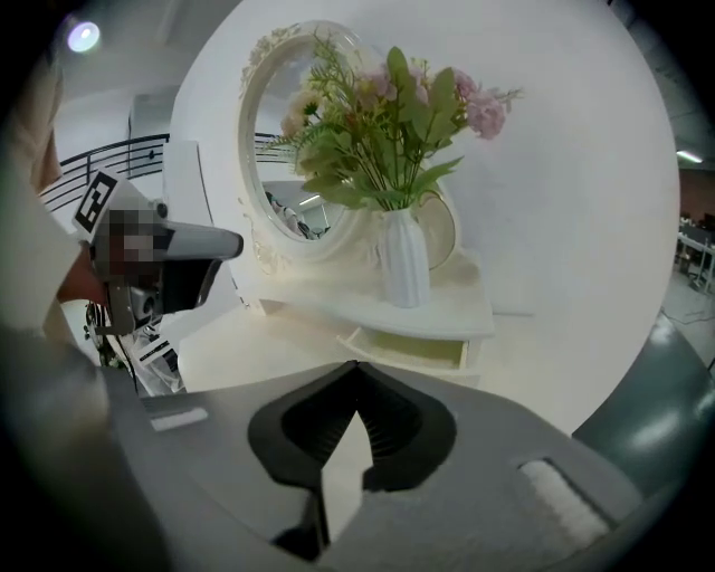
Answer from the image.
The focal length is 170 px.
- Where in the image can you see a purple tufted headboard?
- Not in frame.
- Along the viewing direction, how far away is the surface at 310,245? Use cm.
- Around 40.5 cm.
